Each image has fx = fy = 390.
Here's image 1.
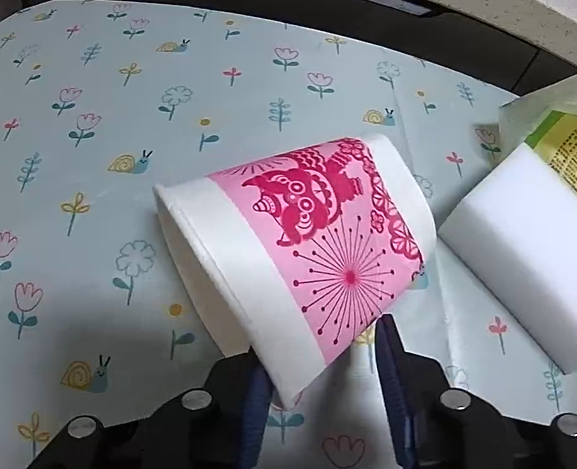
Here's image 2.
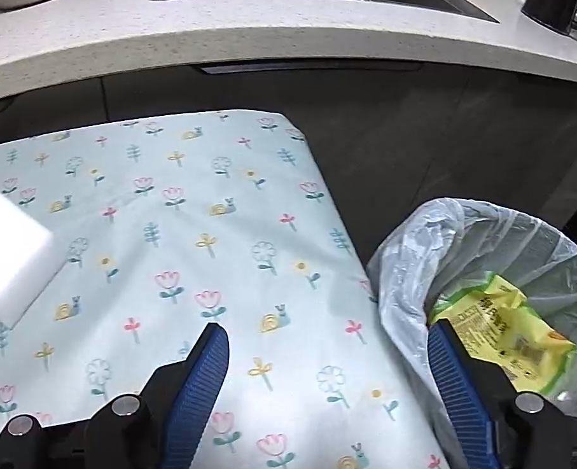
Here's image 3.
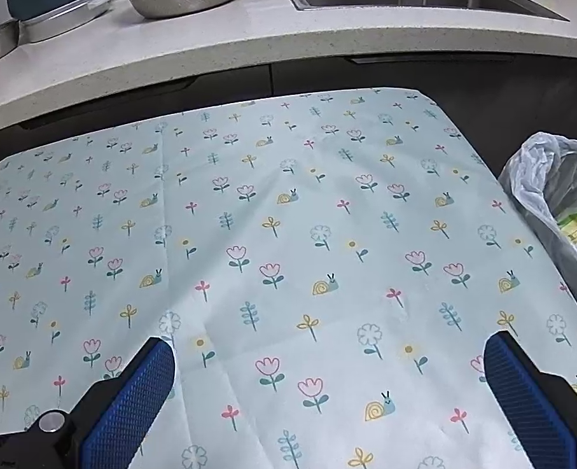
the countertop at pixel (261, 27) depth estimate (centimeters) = 50.0
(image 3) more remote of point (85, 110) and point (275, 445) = point (85, 110)
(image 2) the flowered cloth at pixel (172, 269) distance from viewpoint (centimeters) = 25.3
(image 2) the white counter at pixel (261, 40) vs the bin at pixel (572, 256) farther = white counter
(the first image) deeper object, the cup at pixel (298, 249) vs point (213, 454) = cup at pixel (298, 249)
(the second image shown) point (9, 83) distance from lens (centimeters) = 31.5
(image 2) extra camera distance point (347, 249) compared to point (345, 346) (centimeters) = 4.9
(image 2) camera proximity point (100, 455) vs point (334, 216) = point (100, 455)
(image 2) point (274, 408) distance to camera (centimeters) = 20.3
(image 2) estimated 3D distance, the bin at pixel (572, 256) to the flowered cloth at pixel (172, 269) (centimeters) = 34.7
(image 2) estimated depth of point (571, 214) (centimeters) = 85.6
